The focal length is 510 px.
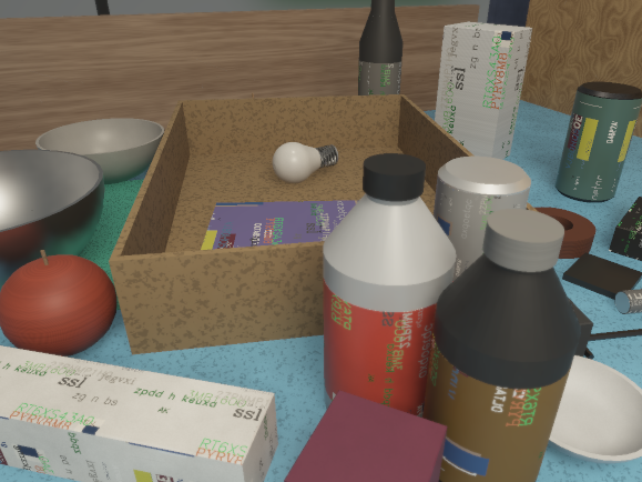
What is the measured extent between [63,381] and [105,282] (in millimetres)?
86

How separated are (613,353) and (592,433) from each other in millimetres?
86

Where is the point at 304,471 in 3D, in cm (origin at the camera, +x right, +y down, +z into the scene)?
(-0.6, 9.5, 21.2)

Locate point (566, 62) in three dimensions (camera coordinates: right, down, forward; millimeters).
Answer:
(428, -309, 867)

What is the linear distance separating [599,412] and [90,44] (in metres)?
0.825

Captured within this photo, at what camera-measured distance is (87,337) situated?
0.338 metres

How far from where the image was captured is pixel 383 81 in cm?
69.4

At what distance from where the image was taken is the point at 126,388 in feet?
0.897

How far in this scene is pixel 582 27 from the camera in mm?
824

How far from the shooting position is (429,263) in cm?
24.1

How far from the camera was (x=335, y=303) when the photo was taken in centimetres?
26.0

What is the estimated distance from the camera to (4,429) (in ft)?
0.869

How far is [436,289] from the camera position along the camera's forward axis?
0.245 meters

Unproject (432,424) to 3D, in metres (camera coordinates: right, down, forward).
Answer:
(0.052, 0.084, 0.231)

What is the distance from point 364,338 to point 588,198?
16.70 inches

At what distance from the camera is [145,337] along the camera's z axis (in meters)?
0.352

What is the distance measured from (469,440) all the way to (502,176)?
0.468 feet
